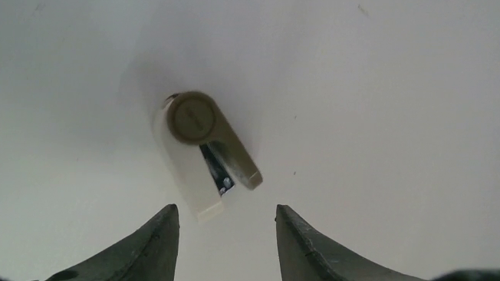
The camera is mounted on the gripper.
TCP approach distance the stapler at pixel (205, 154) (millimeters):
35
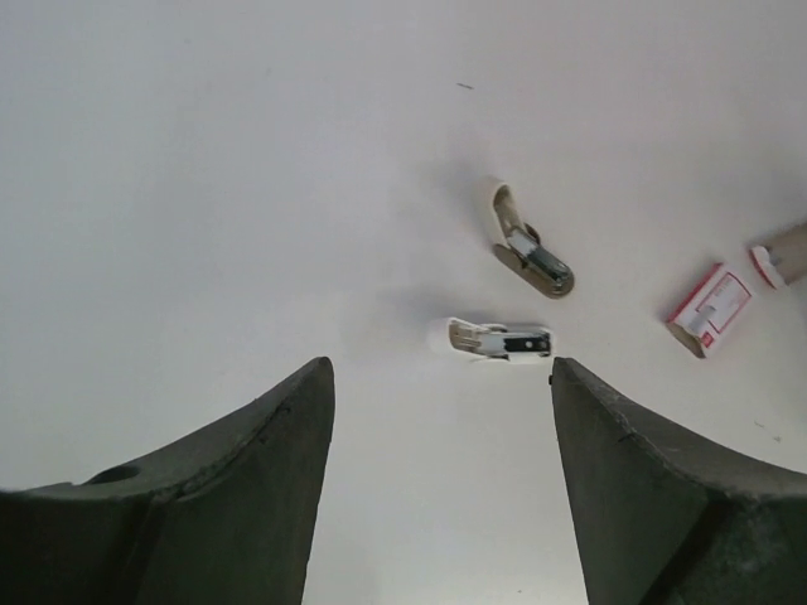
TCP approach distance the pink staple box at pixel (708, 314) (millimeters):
168
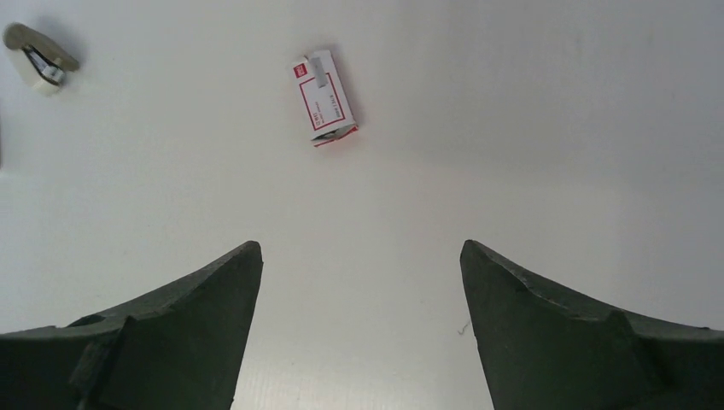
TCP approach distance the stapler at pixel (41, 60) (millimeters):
235
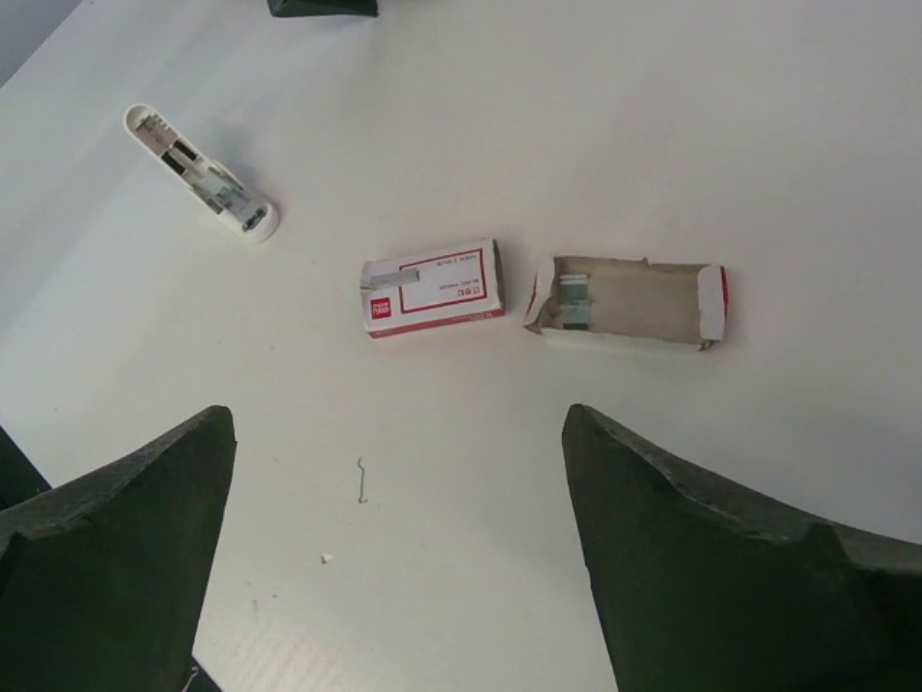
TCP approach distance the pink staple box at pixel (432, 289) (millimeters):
126
